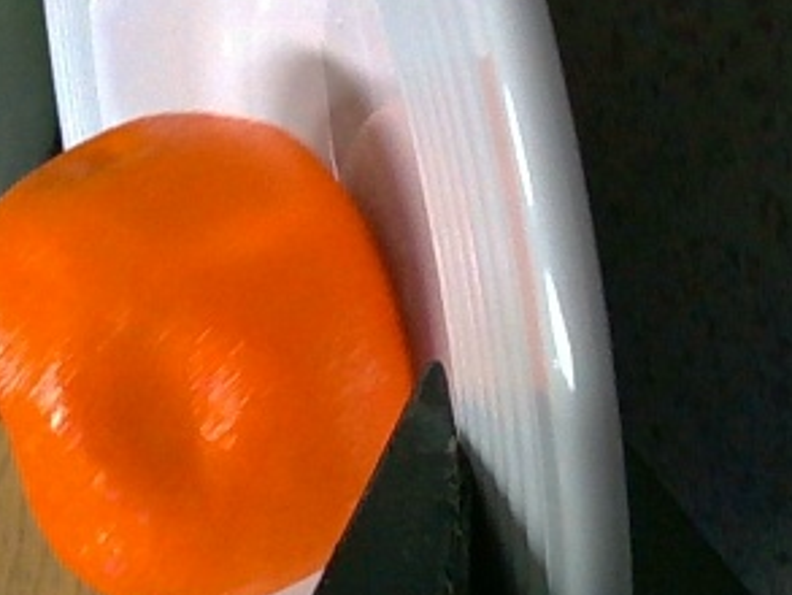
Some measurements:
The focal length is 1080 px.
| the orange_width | 2.1 inches |
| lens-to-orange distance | 5.3 inches |
